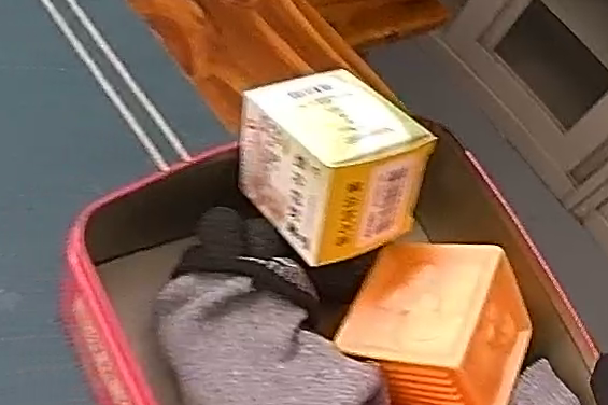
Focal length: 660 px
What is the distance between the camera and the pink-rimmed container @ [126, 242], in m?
0.253 m
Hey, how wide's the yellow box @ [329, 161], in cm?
7.1 cm
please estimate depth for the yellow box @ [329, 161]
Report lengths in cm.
20.0 cm
